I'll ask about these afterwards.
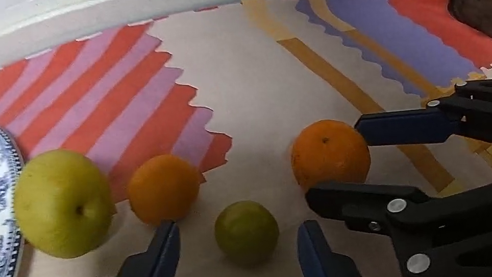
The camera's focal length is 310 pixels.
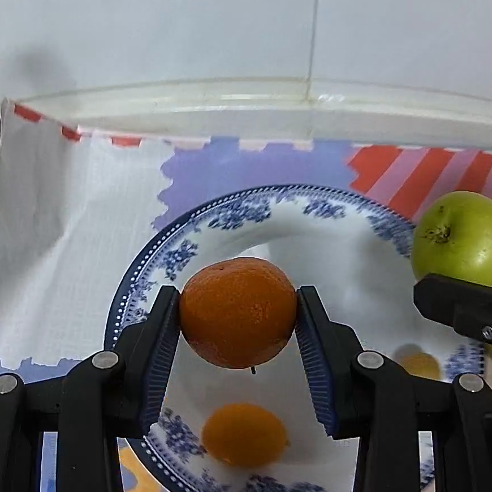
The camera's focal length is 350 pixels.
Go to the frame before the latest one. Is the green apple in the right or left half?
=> left
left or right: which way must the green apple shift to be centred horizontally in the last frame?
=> left
